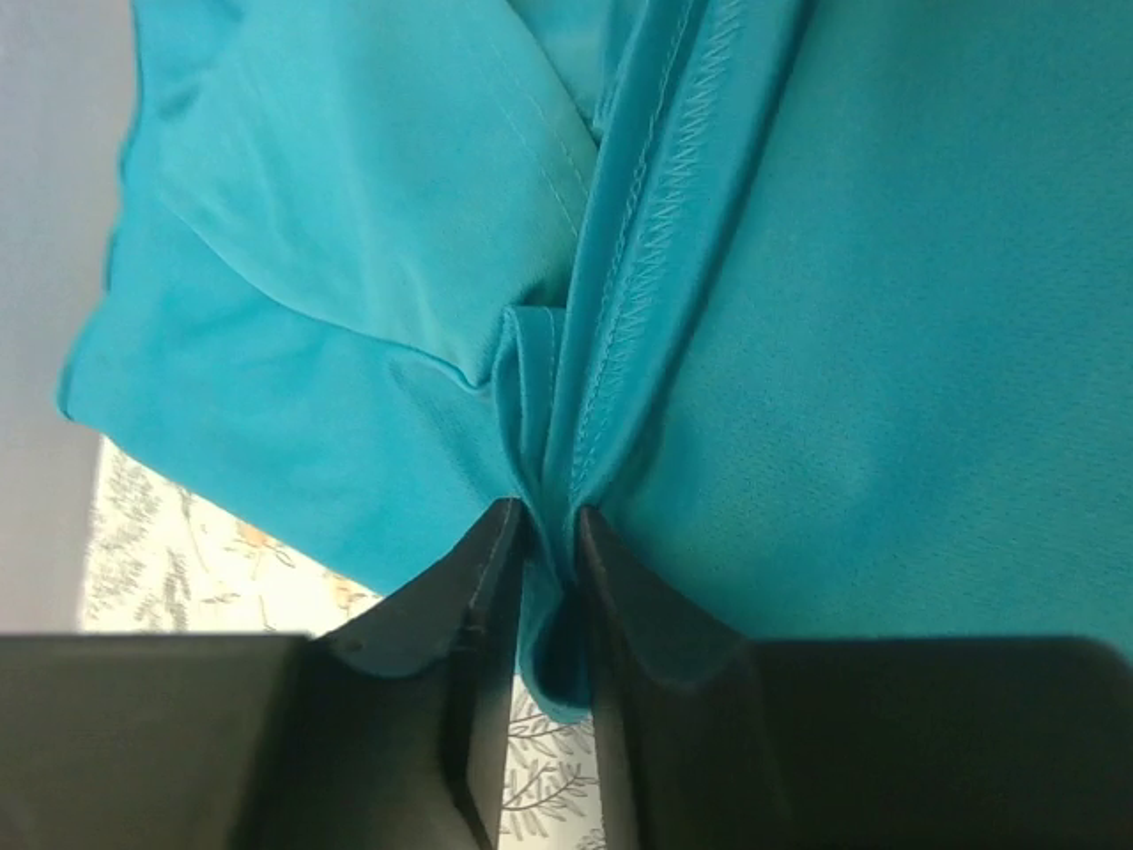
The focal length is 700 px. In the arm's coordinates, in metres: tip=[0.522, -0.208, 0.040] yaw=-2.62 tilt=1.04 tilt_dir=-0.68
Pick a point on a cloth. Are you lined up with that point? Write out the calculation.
Cloth: at (827, 363)
Going straight down, the gripper lands at: (546, 515)
Error right in the image ≈ 0.057 m
Error up in the image ≈ 0.029 m
Image right, in the arm's axes = (cos(yaw), sin(yaw)) = (cos(-2.62), sin(-2.62)) = (-0.867, -0.498)
Image up, in the arm's axes = (-sin(yaw), cos(yaw)) = (0.498, -0.867)
Move = error right × image right + error up × image up = 0.057 × (-0.867, -0.498) + 0.029 × (0.498, -0.867) = (-0.035, -0.054) m
Goal = tip + move = (0.522, -0.208) + (-0.035, -0.054) = (0.487, -0.262) m
Length of the move = √((-0.035)² + (-0.054)²) = 0.064 m
Lined up (within 0.02 m)? 0.064 ≥ 0.02, so no
